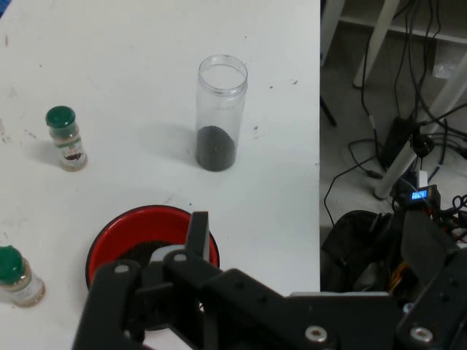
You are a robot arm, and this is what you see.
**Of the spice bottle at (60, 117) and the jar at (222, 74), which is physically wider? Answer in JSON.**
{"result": "jar"}

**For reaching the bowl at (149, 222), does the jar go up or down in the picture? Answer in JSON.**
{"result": "down"}

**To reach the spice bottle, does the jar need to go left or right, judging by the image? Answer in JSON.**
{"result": "left"}

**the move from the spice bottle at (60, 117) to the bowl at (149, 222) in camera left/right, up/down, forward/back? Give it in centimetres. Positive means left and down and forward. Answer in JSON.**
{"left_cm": -11.5, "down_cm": 13.8, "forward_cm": -0.1}

